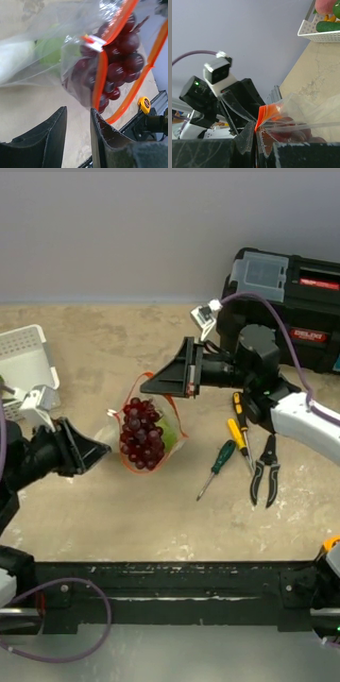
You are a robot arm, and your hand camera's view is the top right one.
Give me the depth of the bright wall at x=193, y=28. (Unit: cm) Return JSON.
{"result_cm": 59.8}
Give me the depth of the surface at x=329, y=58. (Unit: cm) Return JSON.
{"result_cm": 48.9}
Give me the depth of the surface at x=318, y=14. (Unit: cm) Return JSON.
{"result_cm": 56.4}
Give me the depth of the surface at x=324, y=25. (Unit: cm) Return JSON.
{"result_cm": 47.1}
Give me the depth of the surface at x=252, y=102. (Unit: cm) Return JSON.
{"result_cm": 30.3}
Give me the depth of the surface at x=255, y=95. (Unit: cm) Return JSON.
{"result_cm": 30.5}
